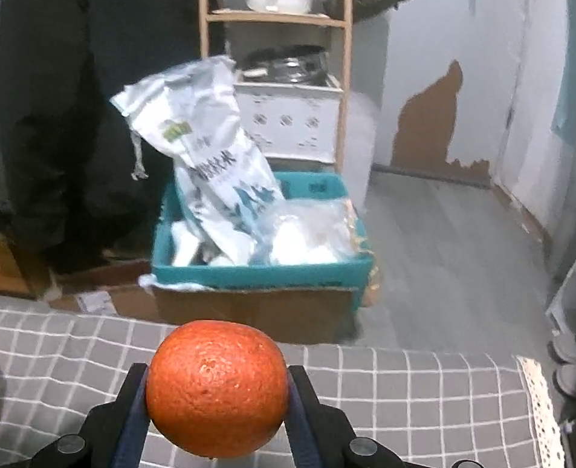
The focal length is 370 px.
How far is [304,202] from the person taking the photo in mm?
586

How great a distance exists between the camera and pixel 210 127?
2.026 feet

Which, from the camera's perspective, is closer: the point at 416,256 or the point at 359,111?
the point at 359,111

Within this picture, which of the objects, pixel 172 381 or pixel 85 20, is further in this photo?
pixel 85 20

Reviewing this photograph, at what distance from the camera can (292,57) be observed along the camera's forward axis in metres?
0.804

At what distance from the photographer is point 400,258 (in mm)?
1192

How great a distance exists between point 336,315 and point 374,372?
0.257 m

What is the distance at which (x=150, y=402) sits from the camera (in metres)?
0.089

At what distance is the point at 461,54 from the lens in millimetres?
1369

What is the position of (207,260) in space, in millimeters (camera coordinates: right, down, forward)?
(-138, 44, 624)

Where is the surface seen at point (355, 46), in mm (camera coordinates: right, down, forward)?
(211, -531, 958)

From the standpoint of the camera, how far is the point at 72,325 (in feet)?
1.264

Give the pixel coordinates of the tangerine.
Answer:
[216,389]

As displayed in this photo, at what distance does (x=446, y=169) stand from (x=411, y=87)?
446 mm

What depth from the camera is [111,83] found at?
53.8cm

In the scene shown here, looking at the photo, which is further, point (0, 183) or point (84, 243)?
point (84, 243)

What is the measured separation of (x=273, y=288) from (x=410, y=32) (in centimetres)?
132.4

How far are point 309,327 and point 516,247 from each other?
1.153 meters
